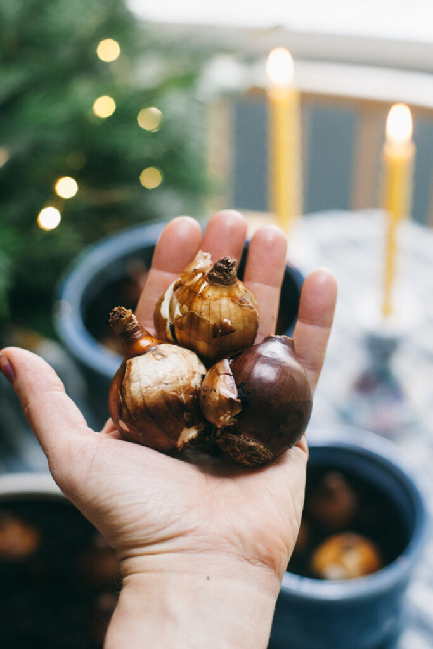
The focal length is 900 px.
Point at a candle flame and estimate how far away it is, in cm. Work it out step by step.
Pixel: (399, 124)
Opposite edges: (399, 143), (400, 104)
Size in pixels = sqrt((400 - 399)^2 + (143 - 104)^2) = 39 px
Actual size ≈ 3.2 cm
Depth = focal length * actual size / size in pixels = 900 * 3.2 / 39 = 73.8 cm
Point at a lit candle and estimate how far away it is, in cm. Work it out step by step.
Pixel: (395, 187)
Opposite edges: (387, 314), (401, 104)
Size in pixels = sqrt((401 - 387)^2 + (314 - 104)^2) = 210 px
Actual size ≈ 16.9 cm
Depth = focal length * actual size / size in pixels = 900 * 16.9 / 210 = 72.4 cm
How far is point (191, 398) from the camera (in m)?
0.592
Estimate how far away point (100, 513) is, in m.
0.589
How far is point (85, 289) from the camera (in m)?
0.760
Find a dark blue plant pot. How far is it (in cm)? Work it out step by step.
Pixel: (101, 298)
Opposite edges: (54, 320), (296, 269)
Size in pixels = sqrt((296 - 54)^2 + (320 - 269)^2) = 247 px
Actual size ≈ 20.8 cm
Depth = focal length * actual size / size in pixels = 900 * 20.8 / 247 = 75.8 cm
